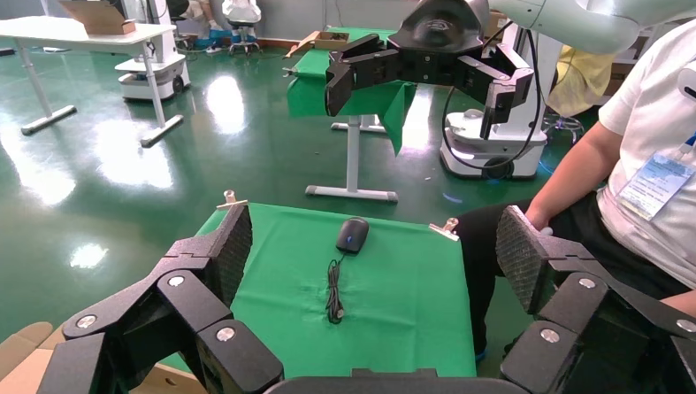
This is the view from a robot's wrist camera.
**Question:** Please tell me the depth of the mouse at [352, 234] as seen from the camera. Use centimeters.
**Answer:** 80.9 cm.

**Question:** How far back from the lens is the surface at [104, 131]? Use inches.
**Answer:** 103.9 in.

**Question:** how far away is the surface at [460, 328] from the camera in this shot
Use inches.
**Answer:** 25.6 in.

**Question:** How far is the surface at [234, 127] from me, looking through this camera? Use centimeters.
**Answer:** 279.1 cm.

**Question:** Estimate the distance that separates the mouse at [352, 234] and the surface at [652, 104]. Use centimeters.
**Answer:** 56.1 cm.

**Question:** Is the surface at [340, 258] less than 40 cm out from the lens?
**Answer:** No.

